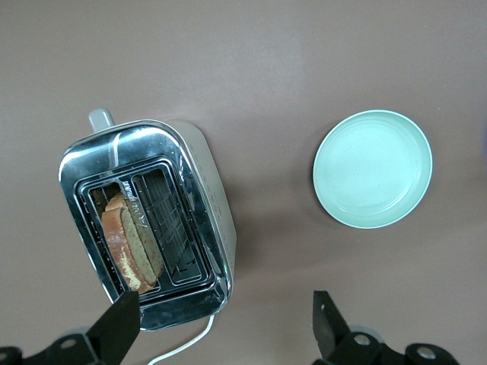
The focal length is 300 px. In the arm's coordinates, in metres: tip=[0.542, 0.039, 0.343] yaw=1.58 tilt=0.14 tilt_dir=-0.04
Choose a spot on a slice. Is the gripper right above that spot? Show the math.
Slice: pixel (130, 243)
Going straight down, the gripper lands at: (241, 174)
Error right in the image ≈ -0.108 m
Error up in the image ≈ -0.025 m
Image right, in the arm's axes = (cos(yaw), sin(yaw)) = (cos(1.58), sin(1.58)) = (-0.009, 1.000)
Image up, in the arm's axes = (-sin(yaw), cos(yaw)) = (-1.000, -0.009)
Move = error right · image right + error up · image up = -0.108 · (-0.009, 1.000) + (-0.025) · (-1.000, -0.009) = (0.026, -0.108) m
Target = tip + move = (0.542, 0.039) + (0.026, -0.108) = (0.568, -0.069) m
Distance to move = √(0.026² + (-0.108)²) = 0.111 m
Lined up (within 0.02 m)? 0.111 ≥ 0.02, so no
